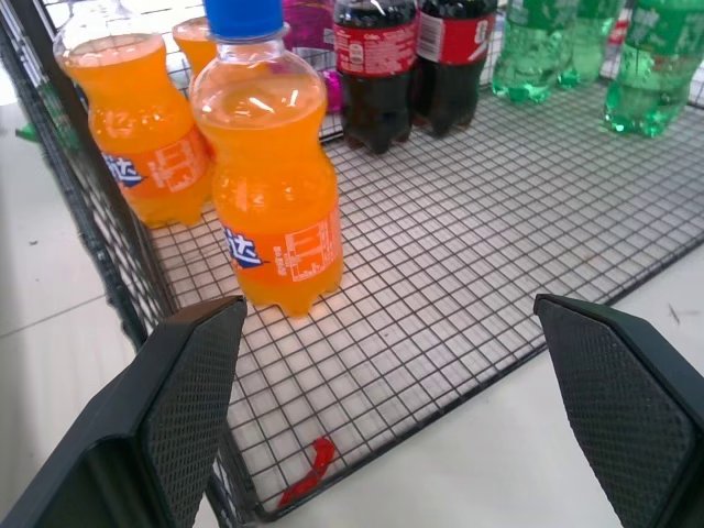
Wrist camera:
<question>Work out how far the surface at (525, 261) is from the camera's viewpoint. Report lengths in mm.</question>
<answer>275</answer>
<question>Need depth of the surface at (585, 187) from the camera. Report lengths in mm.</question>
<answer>328</answer>
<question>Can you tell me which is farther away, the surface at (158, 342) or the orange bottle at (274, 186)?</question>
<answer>orange bottle at (274, 186)</answer>
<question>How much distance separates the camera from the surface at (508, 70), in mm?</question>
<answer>413</answer>
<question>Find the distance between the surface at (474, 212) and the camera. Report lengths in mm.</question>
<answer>313</answer>
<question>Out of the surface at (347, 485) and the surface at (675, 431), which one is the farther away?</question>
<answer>surface at (347, 485)</answer>
